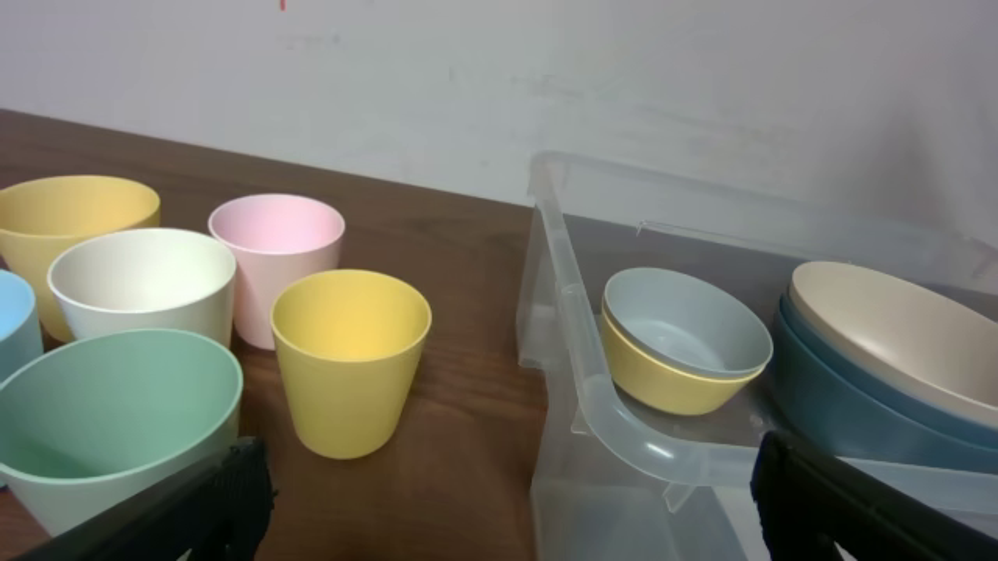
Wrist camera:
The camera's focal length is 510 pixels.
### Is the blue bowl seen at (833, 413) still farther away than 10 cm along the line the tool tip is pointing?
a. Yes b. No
a

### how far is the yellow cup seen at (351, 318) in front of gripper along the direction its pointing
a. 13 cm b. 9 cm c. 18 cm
c

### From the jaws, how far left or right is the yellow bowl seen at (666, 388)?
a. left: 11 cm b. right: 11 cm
b

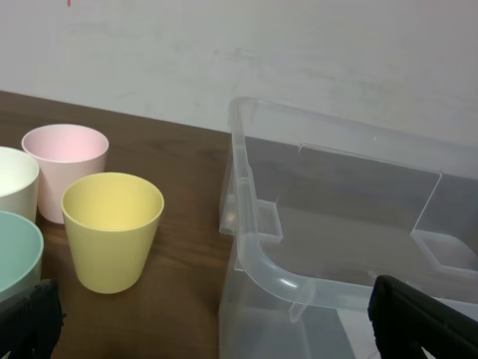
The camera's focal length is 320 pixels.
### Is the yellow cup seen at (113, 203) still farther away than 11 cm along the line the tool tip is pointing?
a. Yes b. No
a

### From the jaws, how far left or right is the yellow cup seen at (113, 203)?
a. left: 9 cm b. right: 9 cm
a

